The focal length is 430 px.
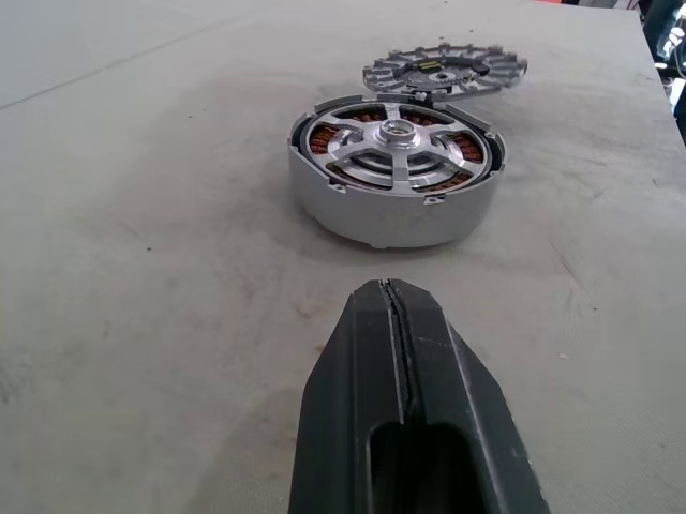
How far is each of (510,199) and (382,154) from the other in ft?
0.214

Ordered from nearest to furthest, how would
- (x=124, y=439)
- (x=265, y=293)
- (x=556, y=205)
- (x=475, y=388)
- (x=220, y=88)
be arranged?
(x=475, y=388), (x=124, y=439), (x=265, y=293), (x=556, y=205), (x=220, y=88)

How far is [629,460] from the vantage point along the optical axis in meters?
0.105

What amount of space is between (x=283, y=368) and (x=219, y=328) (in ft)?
0.084

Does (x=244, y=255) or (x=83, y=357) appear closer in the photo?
(x=83, y=357)

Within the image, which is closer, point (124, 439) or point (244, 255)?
point (124, 439)

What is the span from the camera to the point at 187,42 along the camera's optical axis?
1.101ft

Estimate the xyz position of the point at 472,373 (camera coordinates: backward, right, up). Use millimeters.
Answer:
(-64, 20, -18)

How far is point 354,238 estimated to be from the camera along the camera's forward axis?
0.163m

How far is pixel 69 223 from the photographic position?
6.46 inches

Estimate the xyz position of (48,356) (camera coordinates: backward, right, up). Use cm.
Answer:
(-12.0, -8.5, -2.8)

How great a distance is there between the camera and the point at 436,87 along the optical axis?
0.233 m

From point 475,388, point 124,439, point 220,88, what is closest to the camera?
point 475,388

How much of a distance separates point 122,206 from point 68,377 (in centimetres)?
8.1

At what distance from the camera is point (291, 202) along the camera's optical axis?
18.4 centimetres

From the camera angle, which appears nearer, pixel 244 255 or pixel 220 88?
pixel 244 255

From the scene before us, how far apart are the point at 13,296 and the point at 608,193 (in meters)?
0.248

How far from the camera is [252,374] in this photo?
119 millimetres

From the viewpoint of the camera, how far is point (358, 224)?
159 millimetres

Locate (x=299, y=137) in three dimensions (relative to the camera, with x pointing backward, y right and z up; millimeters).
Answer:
(-183, -19, 53)

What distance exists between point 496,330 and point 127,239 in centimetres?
13.7

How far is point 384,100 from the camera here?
0.212 metres

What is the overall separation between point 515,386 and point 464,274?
4.7 centimetres
